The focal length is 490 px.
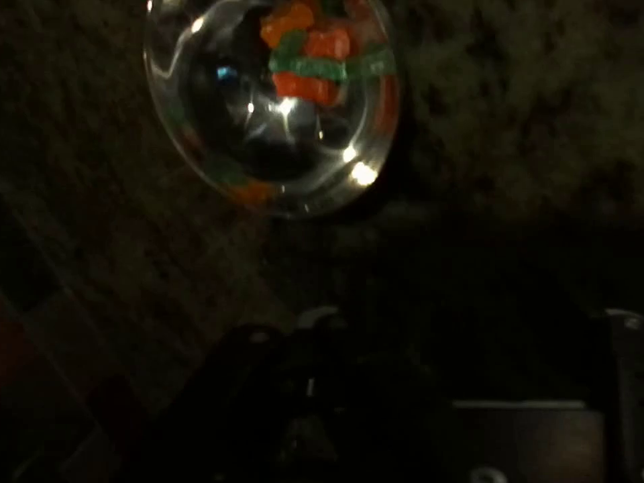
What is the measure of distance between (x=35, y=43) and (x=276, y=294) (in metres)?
0.224

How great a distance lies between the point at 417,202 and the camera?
269 millimetres

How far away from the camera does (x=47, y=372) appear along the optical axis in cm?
43.9

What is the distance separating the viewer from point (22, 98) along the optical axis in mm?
360

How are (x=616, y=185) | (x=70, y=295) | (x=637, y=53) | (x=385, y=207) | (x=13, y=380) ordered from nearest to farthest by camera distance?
1. (x=637, y=53)
2. (x=616, y=185)
3. (x=385, y=207)
4. (x=13, y=380)
5. (x=70, y=295)

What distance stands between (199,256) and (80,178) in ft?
0.349

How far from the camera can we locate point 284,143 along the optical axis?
0.269 metres

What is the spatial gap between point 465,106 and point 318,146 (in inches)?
3.07

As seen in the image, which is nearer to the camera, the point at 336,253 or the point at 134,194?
the point at 336,253

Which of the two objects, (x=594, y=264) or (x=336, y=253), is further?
(x=336, y=253)

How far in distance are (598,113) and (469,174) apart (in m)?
0.064

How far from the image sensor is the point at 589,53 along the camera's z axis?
0.199m

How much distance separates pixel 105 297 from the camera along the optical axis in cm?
44.6

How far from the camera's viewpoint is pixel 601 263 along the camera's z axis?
24.0 cm

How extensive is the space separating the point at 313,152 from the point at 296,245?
0.259 feet

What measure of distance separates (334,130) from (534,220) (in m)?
0.113

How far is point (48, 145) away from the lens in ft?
1.226

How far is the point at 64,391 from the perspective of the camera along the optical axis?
44.9 cm

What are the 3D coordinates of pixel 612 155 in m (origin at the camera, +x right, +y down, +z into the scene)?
(0.131, -0.039, 0.214)

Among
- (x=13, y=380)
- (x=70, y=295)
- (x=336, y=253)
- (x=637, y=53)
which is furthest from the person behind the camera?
(x=70, y=295)

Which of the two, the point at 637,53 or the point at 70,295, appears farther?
the point at 70,295

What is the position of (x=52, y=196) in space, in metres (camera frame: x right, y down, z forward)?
(-0.210, -0.035, 0.402)

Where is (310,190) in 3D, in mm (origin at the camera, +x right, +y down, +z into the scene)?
(-6, -28, 268)
